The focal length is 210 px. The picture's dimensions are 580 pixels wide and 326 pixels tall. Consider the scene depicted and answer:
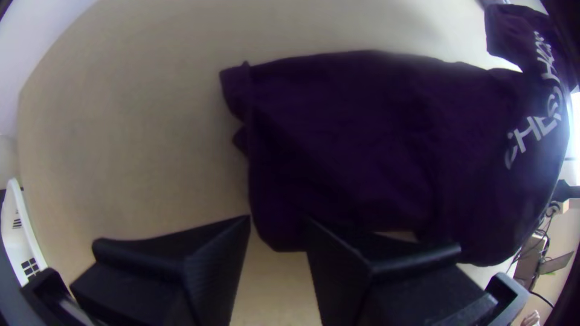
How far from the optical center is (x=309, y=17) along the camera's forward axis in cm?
14.9

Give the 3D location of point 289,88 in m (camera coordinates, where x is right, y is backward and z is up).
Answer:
(0.010, -0.138, 0.055)

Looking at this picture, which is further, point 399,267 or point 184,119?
point 184,119

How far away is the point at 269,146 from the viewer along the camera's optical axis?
0.129 metres

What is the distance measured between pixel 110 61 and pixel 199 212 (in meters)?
0.173

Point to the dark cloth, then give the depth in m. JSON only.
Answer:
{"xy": [363, 139], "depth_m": 0.139}

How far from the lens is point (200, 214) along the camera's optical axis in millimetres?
146

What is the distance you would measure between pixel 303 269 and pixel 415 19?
29.9 cm

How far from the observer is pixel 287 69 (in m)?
0.136

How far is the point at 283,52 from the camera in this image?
148 millimetres

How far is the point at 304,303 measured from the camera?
154 millimetres

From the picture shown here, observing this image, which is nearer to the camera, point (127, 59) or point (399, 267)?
point (399, 267)

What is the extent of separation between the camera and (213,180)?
0.147 metres

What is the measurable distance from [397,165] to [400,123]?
35 millimetres

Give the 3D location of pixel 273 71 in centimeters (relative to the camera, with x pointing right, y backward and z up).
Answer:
(-0.1, -13.6, 6.8)

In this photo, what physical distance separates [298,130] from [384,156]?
0.067 metres

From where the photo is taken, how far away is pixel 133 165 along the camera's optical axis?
14.1 cm
